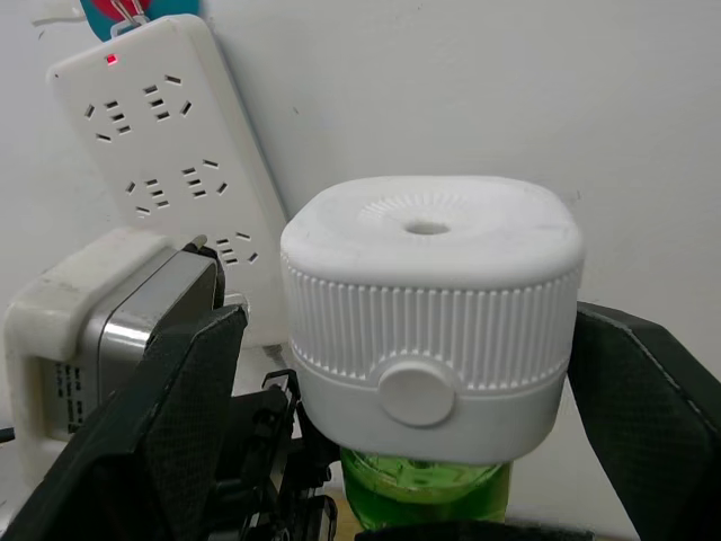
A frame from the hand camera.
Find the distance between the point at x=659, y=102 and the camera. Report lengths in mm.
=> 181 mm
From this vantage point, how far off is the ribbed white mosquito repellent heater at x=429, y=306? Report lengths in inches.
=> 2.7 in
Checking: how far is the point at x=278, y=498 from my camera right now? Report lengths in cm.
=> 12.1 cm
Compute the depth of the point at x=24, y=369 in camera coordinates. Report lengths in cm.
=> 9.1 cm
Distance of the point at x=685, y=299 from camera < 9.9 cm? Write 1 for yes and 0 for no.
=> 0
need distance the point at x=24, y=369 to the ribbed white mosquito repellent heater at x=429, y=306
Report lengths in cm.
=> 8.6 cm
